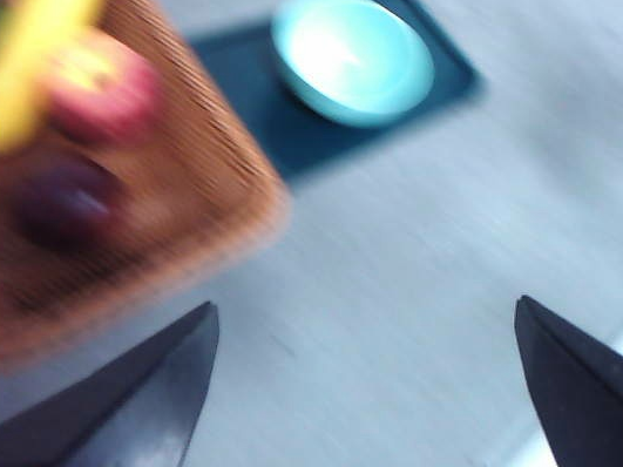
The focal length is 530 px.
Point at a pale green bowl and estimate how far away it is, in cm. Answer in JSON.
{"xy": [353, 61], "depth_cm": 48.6}
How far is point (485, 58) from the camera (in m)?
0.567
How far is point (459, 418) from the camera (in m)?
0.374
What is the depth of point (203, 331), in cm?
11.2
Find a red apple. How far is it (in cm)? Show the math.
Pixel: (100, 85)
Edge pixels: (51, 59), (150, 126)
Apparent span = √((150 - 51)² + (126 - 59)²) = 120 px
Actual span ≈ 7.3 cm
Depth = focal length · actual span / apparent span = 530 · 7.3 / 120 = 32.2 cm
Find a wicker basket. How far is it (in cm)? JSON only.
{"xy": [204, 190], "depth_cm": 38.4}
